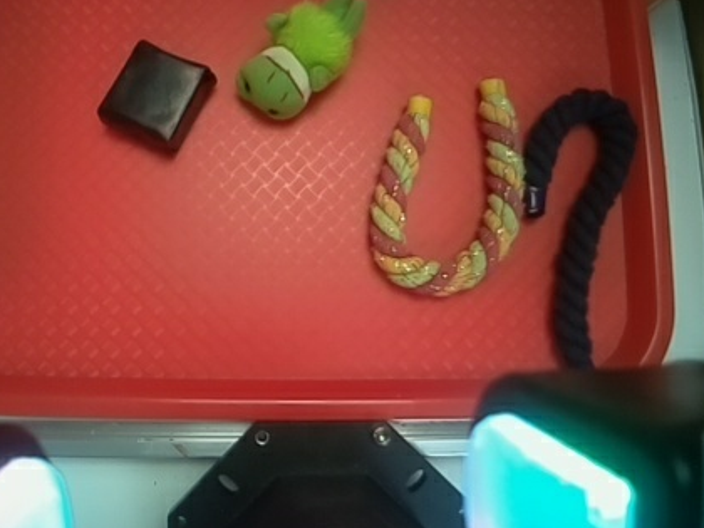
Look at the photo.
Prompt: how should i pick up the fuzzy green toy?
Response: gently squeeze its soft body

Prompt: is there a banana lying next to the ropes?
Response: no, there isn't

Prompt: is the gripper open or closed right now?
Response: the gripper is open, with its two fingertips far apart.

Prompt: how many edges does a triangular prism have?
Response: a triangular prism has nine edges.

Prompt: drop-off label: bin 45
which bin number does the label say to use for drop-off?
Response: the label says bin 45.

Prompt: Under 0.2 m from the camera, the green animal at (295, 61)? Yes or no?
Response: No

